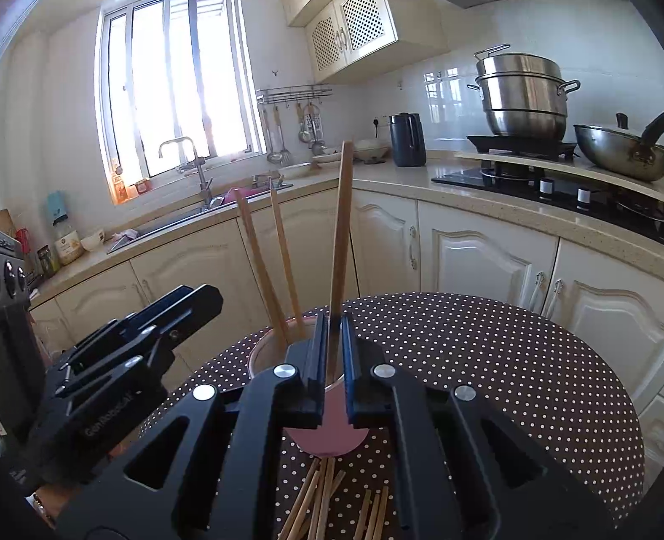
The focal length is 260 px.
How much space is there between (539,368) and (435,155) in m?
1.189

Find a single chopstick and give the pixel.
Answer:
(341,230)

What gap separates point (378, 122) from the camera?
1.405 metres

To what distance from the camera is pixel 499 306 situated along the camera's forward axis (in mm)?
311

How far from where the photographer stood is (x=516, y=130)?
46.5 centimetres

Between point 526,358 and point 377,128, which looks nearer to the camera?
point 526,358

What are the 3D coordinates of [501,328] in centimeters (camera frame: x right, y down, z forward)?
(21.7, 7.8, 27.7)

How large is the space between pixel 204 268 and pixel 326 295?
52.6 centimetres

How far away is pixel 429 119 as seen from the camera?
43.05 inches

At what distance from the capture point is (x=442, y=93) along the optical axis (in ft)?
3.095

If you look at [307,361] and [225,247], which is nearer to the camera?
[307,361]

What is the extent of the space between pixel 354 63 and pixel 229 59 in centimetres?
77.0

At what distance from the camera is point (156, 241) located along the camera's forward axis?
716mm

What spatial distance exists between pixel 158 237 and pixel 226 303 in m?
0.353

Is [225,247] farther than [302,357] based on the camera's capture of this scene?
Yes

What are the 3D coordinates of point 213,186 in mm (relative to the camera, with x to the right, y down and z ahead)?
(-618, -426, 1197)

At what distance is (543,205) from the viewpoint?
0.382 meters

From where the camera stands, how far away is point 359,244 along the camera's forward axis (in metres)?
1.047
